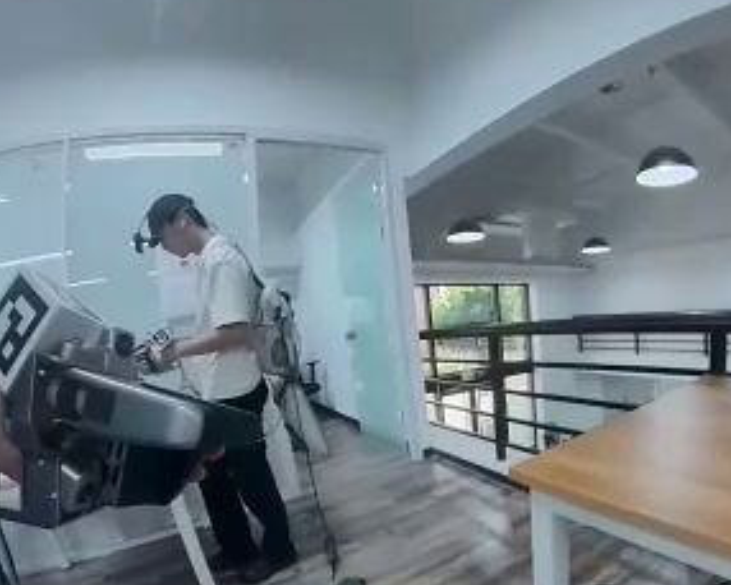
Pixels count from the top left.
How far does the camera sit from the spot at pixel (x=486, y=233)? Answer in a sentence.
Along the camera's viewing axis, the spot at pixel (x=486, y=233) is 5.46 m out.

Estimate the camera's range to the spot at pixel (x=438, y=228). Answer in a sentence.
As far as I can tell, the spot at pixel (x=438, y=228) is 5.41 m from the camera.

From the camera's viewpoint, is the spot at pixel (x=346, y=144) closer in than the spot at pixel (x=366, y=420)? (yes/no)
Yes

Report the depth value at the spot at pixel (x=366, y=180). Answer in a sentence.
From where the picture was taken, the spot at pixel (x=366, y=180) is about 3.08 m away.

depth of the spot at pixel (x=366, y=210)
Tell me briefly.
The depth of the spot at pixel (x=366, y=210) is 3.11 m.

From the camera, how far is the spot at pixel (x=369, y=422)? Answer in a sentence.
The spot at pixel (x=369, y=422) has a depth from the camera of 3.37 m.

